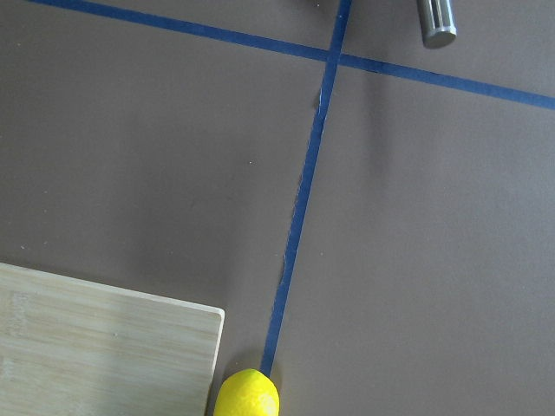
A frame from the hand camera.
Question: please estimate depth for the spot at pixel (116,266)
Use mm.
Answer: 355 mm

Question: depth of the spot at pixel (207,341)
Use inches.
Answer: 13.6 in

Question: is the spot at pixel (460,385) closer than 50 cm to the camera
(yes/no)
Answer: yes

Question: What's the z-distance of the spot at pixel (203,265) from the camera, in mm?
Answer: 354 mm

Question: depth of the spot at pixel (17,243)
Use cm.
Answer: 35.7 cm

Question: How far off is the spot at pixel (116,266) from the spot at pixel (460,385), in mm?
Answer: 321 mm

